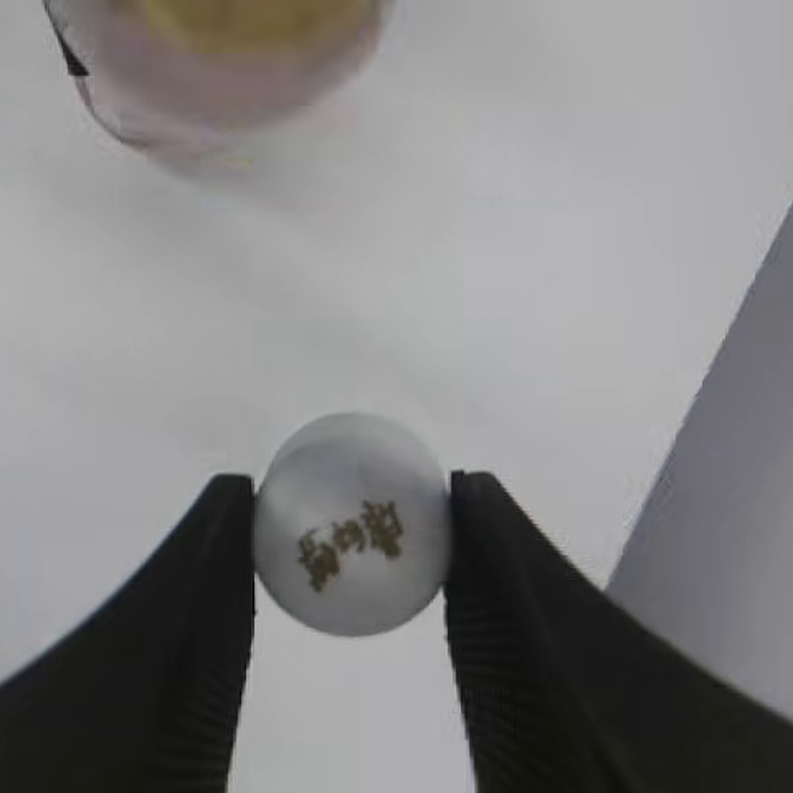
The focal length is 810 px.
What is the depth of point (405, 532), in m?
0.10
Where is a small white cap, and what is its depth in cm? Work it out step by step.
Pixel: (352, 554)
Edges: (255, 525), (450, 525)
Apparent size = 450 - 255 = 195 px
Actual size: about 2.5 cm
Distance from the camera = focal length * actual size / apparent size = 810 * 2.5 / 195 = 10.4 cm
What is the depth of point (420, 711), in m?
0.40
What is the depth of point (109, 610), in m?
0.08
